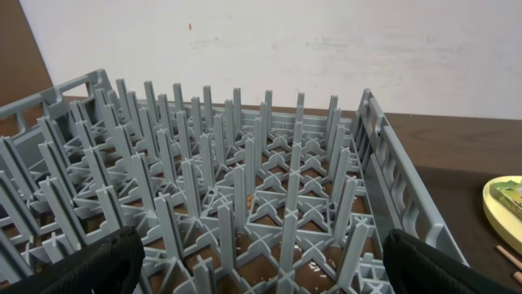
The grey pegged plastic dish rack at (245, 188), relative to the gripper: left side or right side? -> left
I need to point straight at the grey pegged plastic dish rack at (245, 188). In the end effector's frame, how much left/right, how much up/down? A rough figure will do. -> left 0.02 m, then down 0.08 m
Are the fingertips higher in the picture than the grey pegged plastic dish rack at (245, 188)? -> no
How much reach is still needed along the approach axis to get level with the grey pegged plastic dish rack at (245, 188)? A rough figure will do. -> 0.15 m
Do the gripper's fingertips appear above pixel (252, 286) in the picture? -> yes
